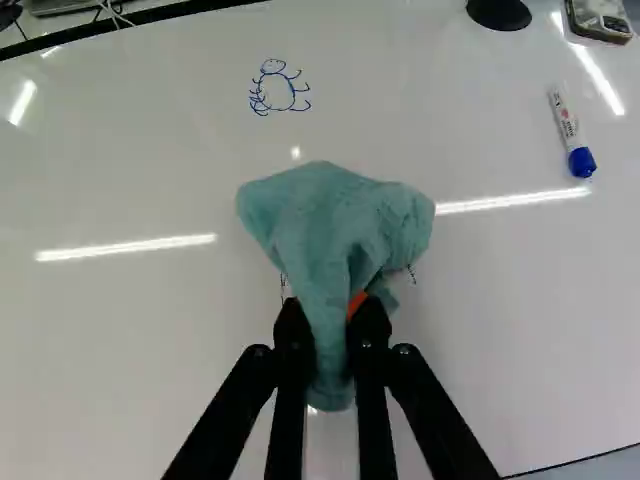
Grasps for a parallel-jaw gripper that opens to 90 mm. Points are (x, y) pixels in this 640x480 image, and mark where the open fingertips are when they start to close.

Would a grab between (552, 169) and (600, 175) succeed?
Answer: No

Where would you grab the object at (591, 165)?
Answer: [[543, 134], [592, 140]]

